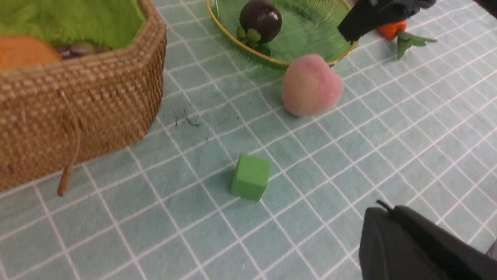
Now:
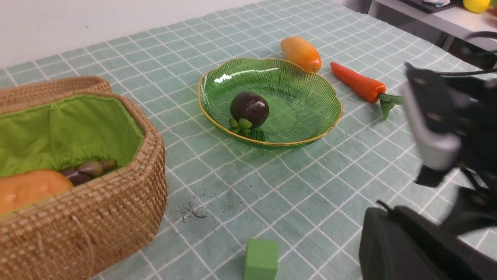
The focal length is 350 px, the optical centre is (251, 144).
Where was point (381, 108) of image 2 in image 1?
[397, 47]
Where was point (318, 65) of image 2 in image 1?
out of view
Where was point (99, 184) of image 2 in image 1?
[93, 62]
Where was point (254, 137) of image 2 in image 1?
[261, 53]
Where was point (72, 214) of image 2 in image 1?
[61, 90]
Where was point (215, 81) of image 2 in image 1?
out of view
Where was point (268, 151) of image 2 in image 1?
[272, 71]
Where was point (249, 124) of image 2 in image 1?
[258, 37]
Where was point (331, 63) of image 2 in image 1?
out of view
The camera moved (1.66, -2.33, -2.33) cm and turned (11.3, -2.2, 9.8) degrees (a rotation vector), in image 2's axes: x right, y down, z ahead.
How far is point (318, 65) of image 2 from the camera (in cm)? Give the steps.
Match in image 1: out of view, so can't triangulate
Estimated depth: about 71.6 cm
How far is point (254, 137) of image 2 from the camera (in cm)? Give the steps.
Match in image 1: (261, 53)
Lens distortion: small
Corrected for the turn = (261, 53) rotated by (-11.3, 2.2, -9.8) degrees = (265, 122)
Parallax in y = 122 - 137 = -15 px
Pixels from centre = 122 - 144 = -22 px
Depth = (focal length * move down - pixels from centre * move ahead) / parallax = (350 * (-2.33) - (-22) * (-2.33)) / (-15) = (-815.5 - 51.26) / (-15) = -866.76 / (-15) = 57.8 cm
